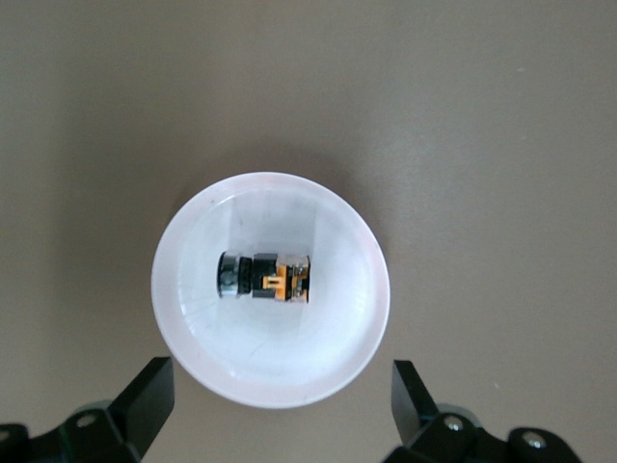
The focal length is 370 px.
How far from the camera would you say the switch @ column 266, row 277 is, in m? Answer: In camera coordinates, the switch @ column 266, row 277 has a depth of 0.266m.
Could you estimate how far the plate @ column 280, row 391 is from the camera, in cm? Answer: Looking through the camera, the plate @ column 280, row 391 is about 30.1cm away.
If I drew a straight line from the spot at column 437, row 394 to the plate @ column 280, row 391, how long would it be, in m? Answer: In the real scene, the spot at column 437, row 394 and the plate @ column 280, row 391 are separated by 0.127m, point to point.
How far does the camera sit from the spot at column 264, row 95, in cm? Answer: In camera coordinates, the spot at column 264, row 95 has a depth of 28.6cm.
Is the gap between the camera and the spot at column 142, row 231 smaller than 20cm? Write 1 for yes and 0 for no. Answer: 0
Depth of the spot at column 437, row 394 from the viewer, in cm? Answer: The spot at column 437, row 394 sits 30.1cm from the camera.
